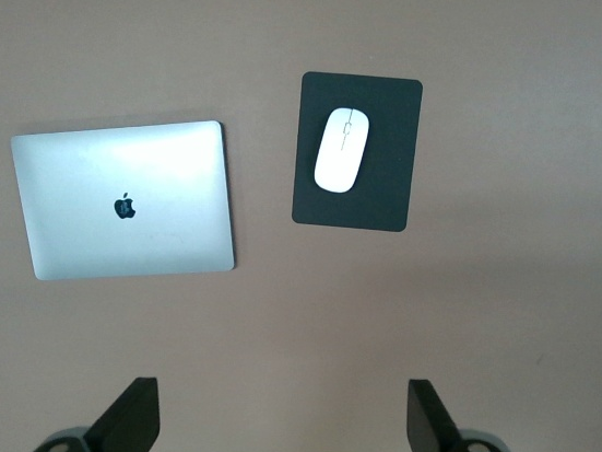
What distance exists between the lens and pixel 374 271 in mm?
618

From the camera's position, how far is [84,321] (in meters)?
0.652

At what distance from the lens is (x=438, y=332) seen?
0.626 m

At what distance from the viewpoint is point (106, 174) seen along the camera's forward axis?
61.4 centimetres

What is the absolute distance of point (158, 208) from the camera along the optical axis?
616 mm

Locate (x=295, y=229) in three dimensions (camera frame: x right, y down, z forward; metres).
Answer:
(-0.008, 0.005, 0.615)

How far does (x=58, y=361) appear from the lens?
26.14 inches

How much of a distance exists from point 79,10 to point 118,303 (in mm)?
416

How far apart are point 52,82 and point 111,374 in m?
0.442

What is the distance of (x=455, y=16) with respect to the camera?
56.4 cm

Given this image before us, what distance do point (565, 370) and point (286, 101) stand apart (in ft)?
1.892

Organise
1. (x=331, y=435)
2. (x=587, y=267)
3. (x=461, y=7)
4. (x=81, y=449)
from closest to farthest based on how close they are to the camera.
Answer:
(x=81, y=449), (x=461, y=7), (x=587, y=267), (x=331, y=435)

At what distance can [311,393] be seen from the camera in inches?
25.61

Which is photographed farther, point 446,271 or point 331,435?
point 331,435

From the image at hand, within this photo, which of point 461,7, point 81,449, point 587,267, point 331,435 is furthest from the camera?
point 331,435

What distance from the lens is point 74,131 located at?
2.002 feet

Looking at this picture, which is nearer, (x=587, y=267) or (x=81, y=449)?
(x=81, y=449)

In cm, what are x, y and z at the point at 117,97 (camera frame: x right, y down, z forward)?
(-25.7, -17.9, 60.2)

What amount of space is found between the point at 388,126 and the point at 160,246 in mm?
370

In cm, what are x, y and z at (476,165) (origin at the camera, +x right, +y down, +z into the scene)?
(24.6, -8.4, 58.9)

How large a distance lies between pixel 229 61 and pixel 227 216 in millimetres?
212

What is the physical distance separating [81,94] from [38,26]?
10.3 centimetres

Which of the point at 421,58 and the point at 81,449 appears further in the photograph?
the point at 421,58
